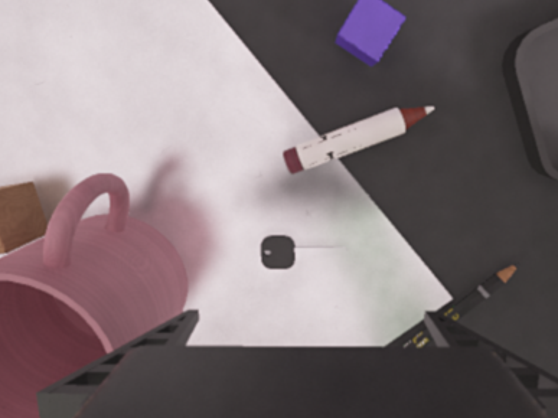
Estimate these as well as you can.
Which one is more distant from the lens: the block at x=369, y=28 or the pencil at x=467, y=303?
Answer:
The farther one is the pencil.
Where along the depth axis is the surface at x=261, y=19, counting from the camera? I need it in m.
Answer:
Roughly 0.192 m from the viewpoint.
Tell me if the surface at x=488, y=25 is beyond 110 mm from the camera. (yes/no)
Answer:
yes
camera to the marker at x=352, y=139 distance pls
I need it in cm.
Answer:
Depth: 18.8 cm.
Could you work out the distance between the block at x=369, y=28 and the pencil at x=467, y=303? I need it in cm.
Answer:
Approximately 17.0 cm.
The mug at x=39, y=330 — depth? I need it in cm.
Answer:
Close to 22.8 cm.
